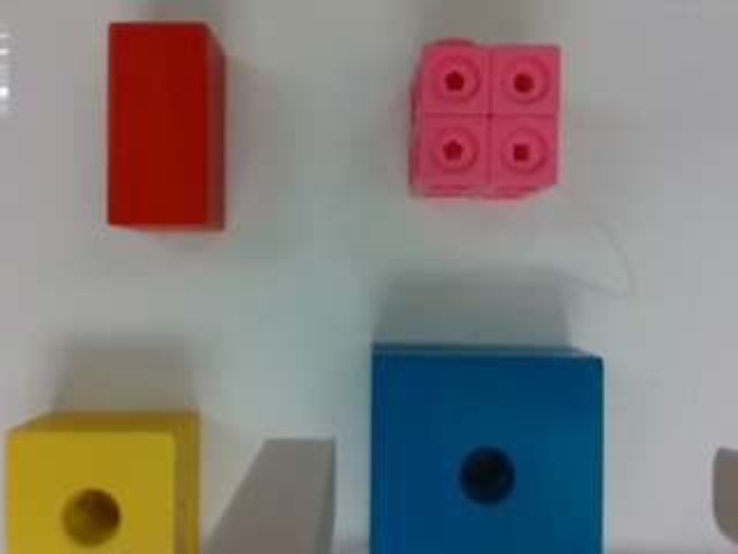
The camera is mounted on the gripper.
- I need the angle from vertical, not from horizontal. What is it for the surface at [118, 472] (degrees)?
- 89 deg
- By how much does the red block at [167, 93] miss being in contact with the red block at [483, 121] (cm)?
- 6 cm
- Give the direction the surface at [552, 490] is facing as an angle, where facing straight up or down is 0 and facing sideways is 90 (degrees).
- 1 deg
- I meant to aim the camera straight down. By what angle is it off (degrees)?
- 1 deg
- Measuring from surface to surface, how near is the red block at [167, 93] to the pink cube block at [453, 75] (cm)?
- 6 cm
